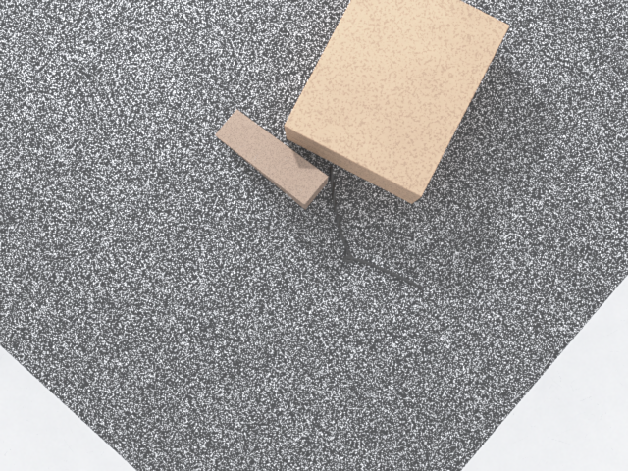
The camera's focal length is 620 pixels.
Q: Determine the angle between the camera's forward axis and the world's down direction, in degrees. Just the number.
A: 4
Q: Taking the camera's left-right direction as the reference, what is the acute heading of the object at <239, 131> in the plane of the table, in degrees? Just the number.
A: 40
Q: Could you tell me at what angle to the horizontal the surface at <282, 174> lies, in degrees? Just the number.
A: 20
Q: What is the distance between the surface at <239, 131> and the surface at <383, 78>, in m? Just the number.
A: 0.21
